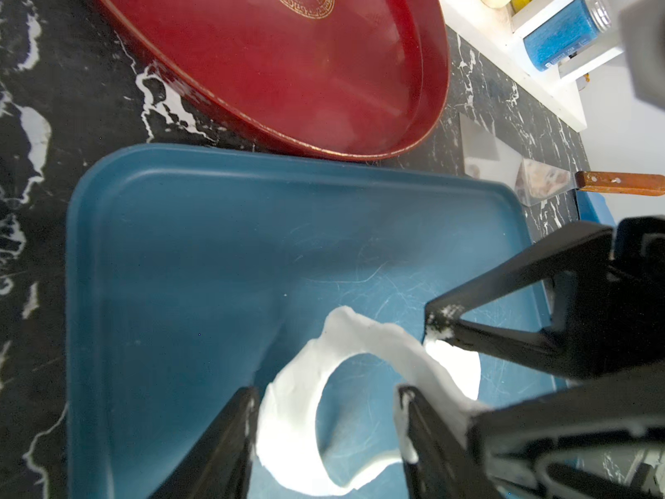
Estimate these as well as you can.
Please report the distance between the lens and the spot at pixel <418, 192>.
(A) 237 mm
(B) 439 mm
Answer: (A)
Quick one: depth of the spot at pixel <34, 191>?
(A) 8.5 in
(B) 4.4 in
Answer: (B)
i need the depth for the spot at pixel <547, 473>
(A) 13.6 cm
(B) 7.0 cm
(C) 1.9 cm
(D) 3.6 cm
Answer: (B)
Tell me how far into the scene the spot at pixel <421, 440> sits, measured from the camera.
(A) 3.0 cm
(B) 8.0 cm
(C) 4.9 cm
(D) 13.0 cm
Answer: (B)
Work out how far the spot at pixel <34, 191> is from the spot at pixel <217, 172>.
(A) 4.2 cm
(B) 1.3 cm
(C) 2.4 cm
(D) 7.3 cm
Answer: (D)
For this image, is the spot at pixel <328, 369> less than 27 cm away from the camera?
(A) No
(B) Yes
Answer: (B)
